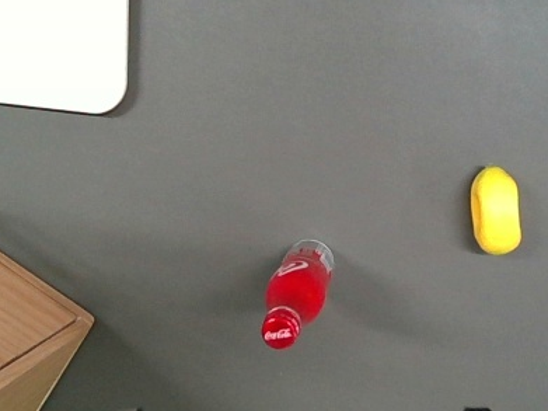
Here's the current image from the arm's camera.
**The yellow lemon: how wide? A rough figure will do.**
5 cm

**If you measured the yellow lemon with a tape, what would you get along its longest side? A rough figure will do.**
8 cm

**As seen in the photo, which lies farther from the camera: the coke bottle or the cream tray?**
The cream tray

**In this picture, how far from the camera is the yellow lemon? A rough figure will do.**
50 cm

